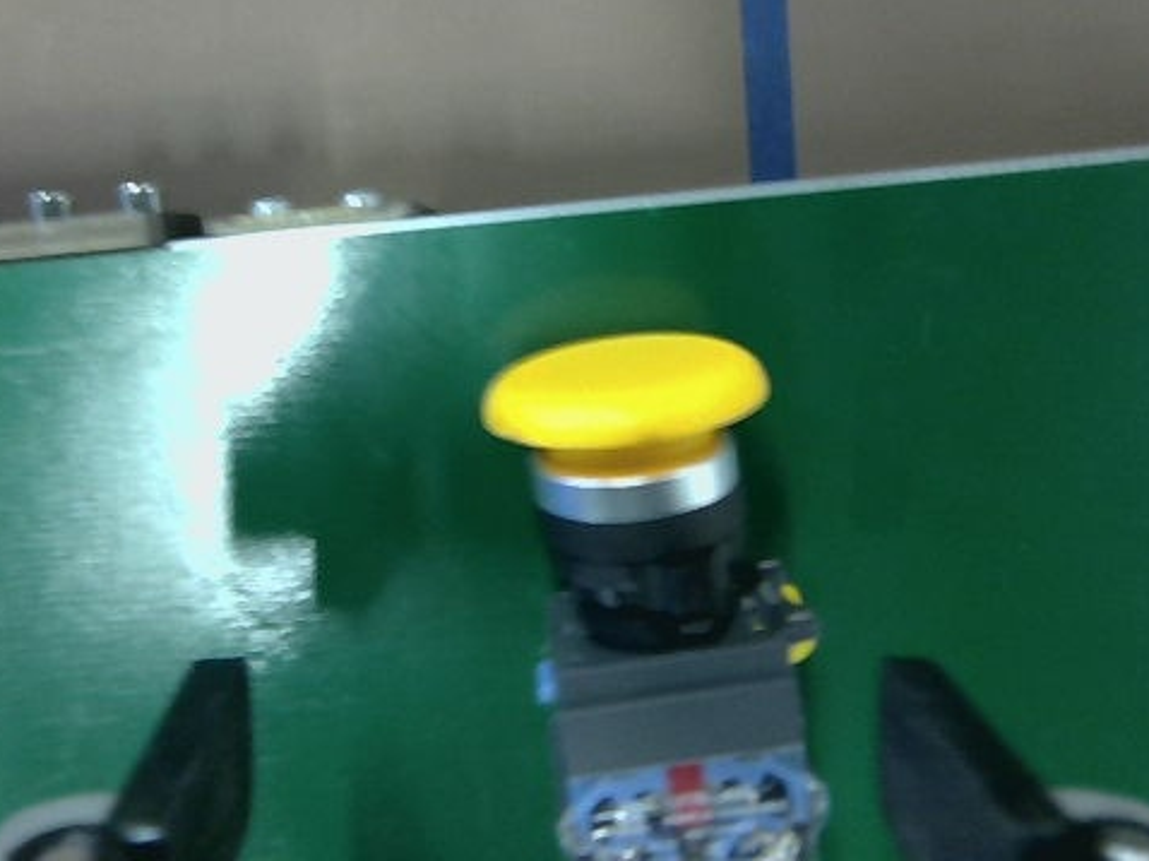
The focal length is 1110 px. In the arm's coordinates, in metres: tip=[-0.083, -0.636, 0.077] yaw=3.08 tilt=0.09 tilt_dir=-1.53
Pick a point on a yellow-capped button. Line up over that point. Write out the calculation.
Yellow-capped button: pixel (645, 390)
Going straight down, the gripper lands at: (574, 680)
Gap right in the image: about 0.011 m
Gap up in the image: about 0.042 m
Image right, in the arm's axes = (cos(yaw), sin(yaw)) = (cos(3.08), sin(3.08)) = (-0.998, 0.062)
Image up, in the arm's axes = (-sin(yaw), cos(yaw)) = (-0.062, -0.998)
Move = gap right * image right + gap up * image up = 0.011 * (-0.998, 0.062) + 0.042 * (-0.062, -0.998) = (-0.014, -0.041) m
Target = tip + move = (-0.083, -0.636) + (-0.014, -0.041) = (-0.097, -0.677) m
Length of the move = sqrt((-0.014)^2 + (-0.041)^2) = 0.043 m
Already lined up (within 0.02 m)? 0.043 >= 0.02, so no
